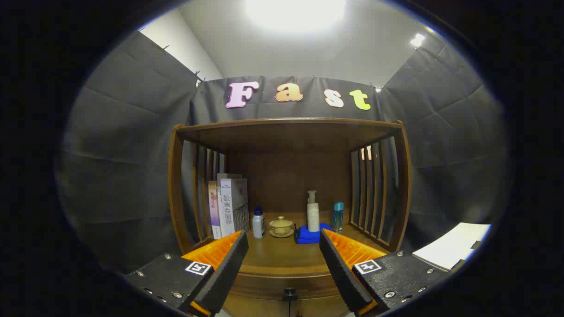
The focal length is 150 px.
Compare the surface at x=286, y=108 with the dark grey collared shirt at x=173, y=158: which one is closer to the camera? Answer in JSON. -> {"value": null}
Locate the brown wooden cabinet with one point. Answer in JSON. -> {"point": [287, 133]}
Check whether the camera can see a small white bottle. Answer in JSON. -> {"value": true}
